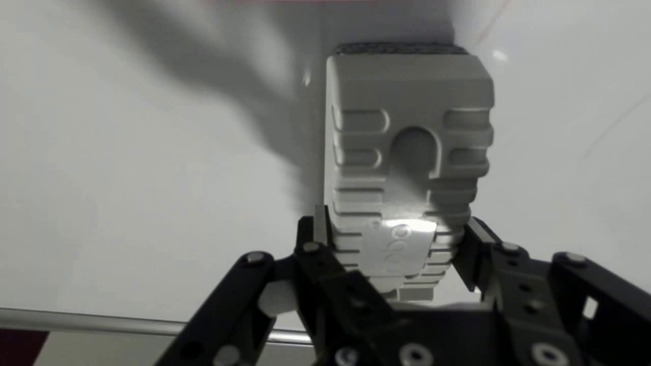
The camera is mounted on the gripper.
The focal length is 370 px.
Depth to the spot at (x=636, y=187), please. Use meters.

0.225 meters

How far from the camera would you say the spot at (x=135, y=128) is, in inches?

6.9 inches

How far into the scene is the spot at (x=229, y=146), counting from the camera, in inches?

7.3 inches

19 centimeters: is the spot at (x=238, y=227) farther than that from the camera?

yes

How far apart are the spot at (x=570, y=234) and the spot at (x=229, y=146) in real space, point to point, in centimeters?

23.5 centimeters

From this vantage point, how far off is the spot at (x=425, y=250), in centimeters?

15.6 centimeters

